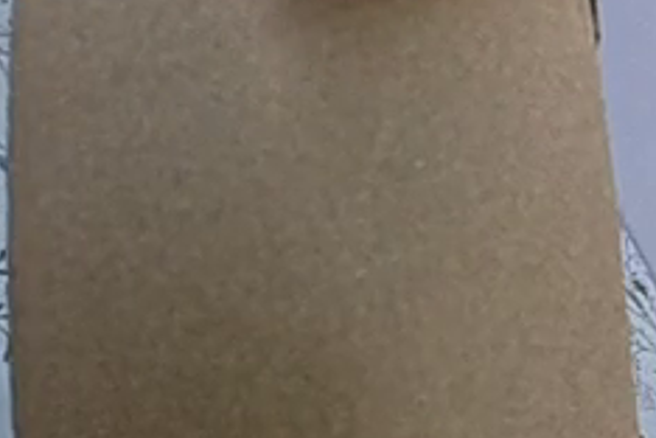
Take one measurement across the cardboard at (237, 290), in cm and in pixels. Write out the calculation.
Physical span ≈ 5.8 cm
Endpoints: (13, 311), (619, 255)
Span in the image = √((619 - 13)² + (311 - 255)²) = 609 px
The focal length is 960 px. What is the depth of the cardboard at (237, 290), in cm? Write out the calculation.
Distance = focal length × physical span / span in the image = 960 × 5.8 / 609 = 9.1 cm
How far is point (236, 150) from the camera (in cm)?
8.9
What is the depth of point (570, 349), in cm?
9.0
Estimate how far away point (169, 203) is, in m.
0.087
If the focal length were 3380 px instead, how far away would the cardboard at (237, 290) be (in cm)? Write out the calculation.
Distance = focal length × physical span / span in the image = 3380 × 5.8 / 609 = 32.2 cm
